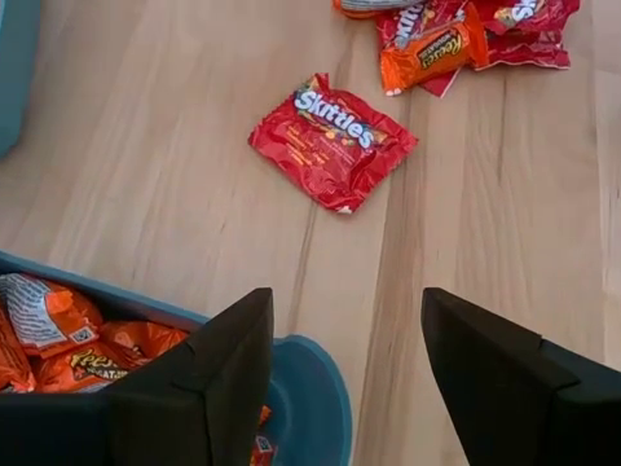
What left-right shift would put the TCP in line with the orange candy packet located at (54,316)?
left by 120mm
Along the approach axis only, how far from the fingertips to the orange candy packet located at (54,316)?
59mm
Tell me how far the end effector's fingertips are from the red pack located at (337,144).
170mm
vertical gripper-frame offset to the orange candy packet located at (54,316)?
down by 37mm
